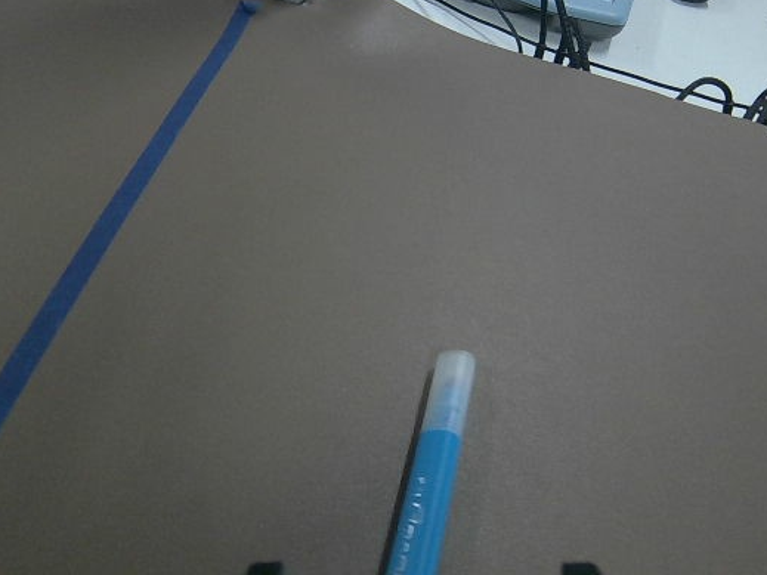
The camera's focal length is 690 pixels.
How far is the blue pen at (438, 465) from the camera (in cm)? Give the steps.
Physical size ≈ 1.7 cm
Opposite edges: (414, 460), (455, 469)
Size in the image = √((455 - 414)² + (469 - 460)²) = 42 px
Distance from the camera = focal length × physical size / size in the image = 690 × 1.7 / 42 = 27.9 cm
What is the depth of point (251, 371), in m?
0.29
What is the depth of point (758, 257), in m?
0.40
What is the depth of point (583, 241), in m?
0.38
